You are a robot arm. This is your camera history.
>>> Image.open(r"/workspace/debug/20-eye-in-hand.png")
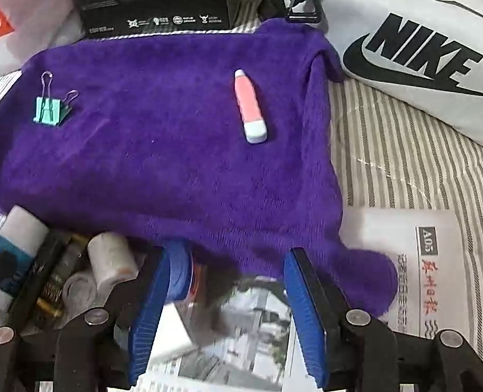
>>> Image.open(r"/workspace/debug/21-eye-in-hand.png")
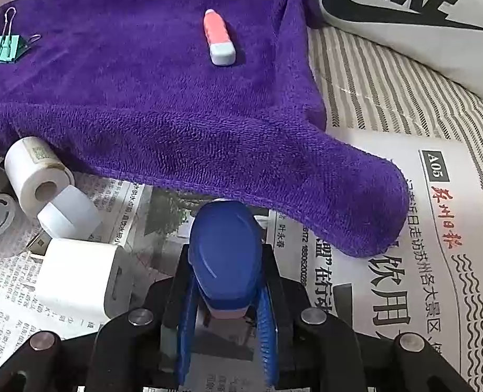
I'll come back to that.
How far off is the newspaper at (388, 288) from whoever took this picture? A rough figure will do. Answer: about 119 mm
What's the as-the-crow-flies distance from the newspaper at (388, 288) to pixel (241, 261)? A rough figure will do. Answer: about 67 mm
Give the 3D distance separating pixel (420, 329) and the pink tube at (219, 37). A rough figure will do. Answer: about 215 mm
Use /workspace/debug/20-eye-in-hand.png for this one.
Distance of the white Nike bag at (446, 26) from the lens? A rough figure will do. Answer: about 180 mm
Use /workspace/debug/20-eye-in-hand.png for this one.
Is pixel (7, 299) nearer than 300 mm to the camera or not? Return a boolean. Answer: true
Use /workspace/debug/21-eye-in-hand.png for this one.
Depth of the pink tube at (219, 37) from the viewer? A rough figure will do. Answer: about 209 mm
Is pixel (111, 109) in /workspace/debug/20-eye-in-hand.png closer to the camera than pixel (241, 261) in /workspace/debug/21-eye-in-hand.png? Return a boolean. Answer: false
